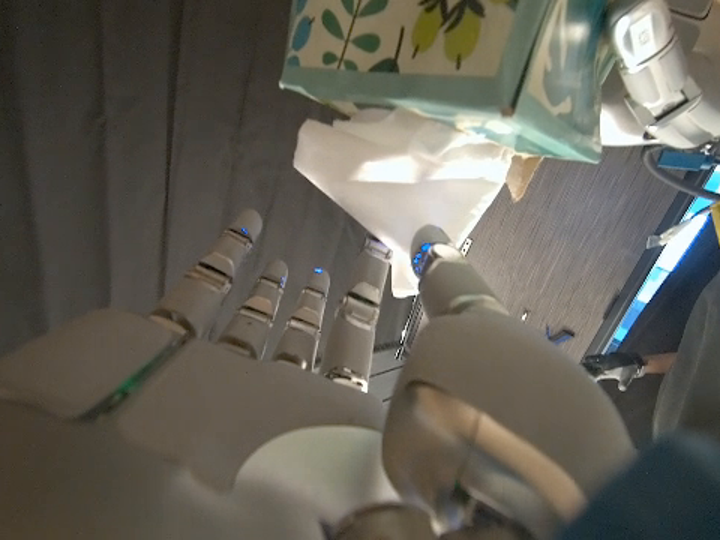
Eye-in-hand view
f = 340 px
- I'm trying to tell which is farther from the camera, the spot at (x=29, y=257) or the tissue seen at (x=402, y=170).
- The spot at (x=29, y=257).
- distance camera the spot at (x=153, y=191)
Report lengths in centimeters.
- 53.1 cm.
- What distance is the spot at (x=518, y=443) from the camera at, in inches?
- 2.0 in.
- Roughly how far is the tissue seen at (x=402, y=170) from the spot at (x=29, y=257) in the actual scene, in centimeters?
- 59.4 cm.
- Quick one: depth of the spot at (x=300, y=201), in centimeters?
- 72.1 cm.
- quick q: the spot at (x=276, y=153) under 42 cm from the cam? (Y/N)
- N.
